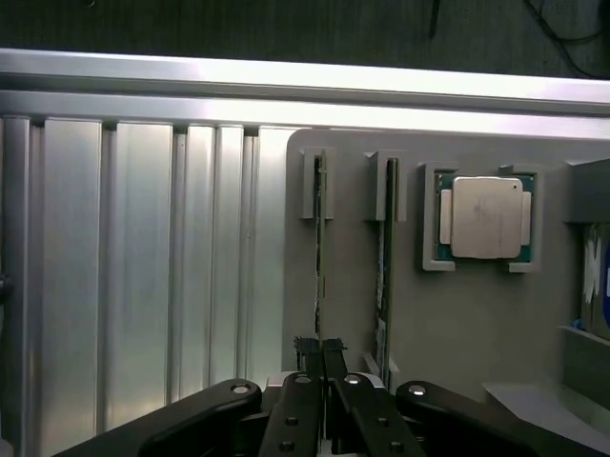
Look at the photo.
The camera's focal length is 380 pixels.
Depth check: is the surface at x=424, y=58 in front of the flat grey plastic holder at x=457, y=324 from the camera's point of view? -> No.
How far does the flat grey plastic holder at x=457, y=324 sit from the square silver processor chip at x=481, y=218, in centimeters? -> Approx. 6.1 cm.
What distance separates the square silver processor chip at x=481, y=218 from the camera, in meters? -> Approx. 0.194 m.
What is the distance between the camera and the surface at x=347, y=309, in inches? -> Approx. 8.1 in.
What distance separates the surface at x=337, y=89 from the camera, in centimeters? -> Approx. 21.3 cm.
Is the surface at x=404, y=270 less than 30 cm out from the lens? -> Yes.
